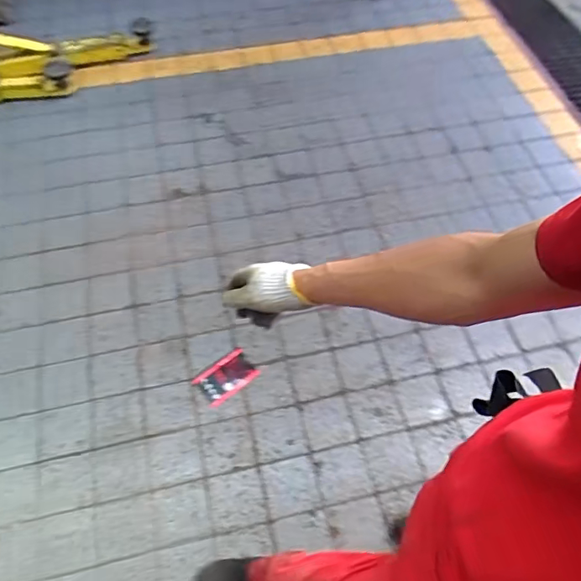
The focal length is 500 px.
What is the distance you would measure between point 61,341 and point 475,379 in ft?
4.44

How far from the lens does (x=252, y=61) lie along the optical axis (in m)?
2.41

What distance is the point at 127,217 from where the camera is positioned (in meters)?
1.95

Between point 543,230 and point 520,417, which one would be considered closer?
point 543,230

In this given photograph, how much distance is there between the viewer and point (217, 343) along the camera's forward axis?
5.428 ft

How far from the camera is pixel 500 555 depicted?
357 millimetres

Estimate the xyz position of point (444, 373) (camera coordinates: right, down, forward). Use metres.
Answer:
(0.497, 0.267, 1.622)

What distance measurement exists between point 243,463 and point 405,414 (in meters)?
0.52

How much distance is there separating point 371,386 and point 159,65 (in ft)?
6.04

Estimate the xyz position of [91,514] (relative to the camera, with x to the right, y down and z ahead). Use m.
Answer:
(-0.549, 0.619, 1.390)

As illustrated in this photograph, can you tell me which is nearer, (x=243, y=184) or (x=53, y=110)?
(x=243, y=184)

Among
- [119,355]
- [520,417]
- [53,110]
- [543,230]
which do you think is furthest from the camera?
[53,110]

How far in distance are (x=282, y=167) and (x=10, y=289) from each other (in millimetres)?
1118

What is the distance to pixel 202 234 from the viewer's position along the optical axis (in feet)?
6.24

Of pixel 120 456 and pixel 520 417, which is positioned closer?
pixel 520 417

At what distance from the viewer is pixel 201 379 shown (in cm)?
160.0

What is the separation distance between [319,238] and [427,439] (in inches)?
32.32

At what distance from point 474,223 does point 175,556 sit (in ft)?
5.16

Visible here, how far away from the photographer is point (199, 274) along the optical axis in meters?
1.80

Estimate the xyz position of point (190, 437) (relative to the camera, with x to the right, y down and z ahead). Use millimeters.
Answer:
(-302, 443, 1512)

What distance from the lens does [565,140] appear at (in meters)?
2.20

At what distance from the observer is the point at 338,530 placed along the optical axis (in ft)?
4.53

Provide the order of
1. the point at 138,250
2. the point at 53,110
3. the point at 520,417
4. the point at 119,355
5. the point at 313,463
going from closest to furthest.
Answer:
the point at 520,417 → the point at 313,463 → the point at 119,355 → the point at 138,250 → the point at 53,110
